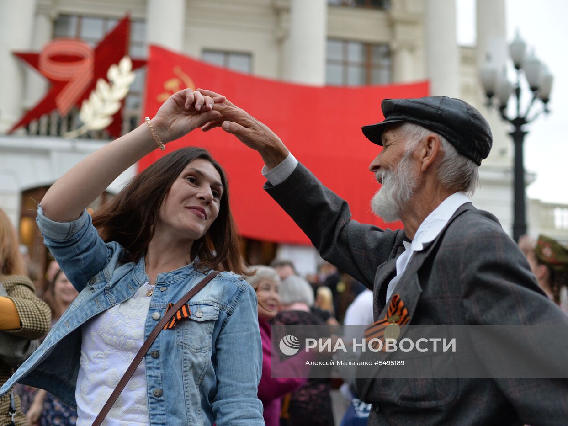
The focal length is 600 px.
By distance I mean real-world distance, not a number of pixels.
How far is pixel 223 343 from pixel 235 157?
10526mm

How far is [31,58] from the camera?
1355cm

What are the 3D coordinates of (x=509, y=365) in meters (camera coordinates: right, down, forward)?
(0.54, 0.37, 1.45)

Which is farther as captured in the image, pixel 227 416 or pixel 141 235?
pixel 141 235

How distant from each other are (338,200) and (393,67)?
1735 cm

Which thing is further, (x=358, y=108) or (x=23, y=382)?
(x=358, y=108)

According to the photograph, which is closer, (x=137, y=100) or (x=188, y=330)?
(x=188, y=330)

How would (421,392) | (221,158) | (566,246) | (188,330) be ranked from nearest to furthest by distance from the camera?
(421,392), (188,330), (566,246), (221,158)

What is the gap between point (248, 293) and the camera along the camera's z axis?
201 cm

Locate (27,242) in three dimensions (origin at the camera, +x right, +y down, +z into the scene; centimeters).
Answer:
(-586, 67, 1351)

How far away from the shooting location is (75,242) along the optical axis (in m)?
1.94

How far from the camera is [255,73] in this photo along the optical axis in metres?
17.8

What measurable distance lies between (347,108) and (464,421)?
1205cm

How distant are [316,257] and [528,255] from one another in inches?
390

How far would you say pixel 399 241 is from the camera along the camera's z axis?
2.08 meters

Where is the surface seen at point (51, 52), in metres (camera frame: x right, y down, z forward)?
(-5.10, -3.53, 12.99)

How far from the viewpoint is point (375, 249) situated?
2137 millimetres

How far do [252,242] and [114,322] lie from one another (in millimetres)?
13142

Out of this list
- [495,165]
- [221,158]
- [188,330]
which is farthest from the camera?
[495,165]

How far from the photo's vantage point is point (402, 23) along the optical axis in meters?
18.7

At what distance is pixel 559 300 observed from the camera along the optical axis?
3.46m

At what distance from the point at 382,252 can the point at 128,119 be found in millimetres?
14170

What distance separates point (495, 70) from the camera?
9371 millimetres
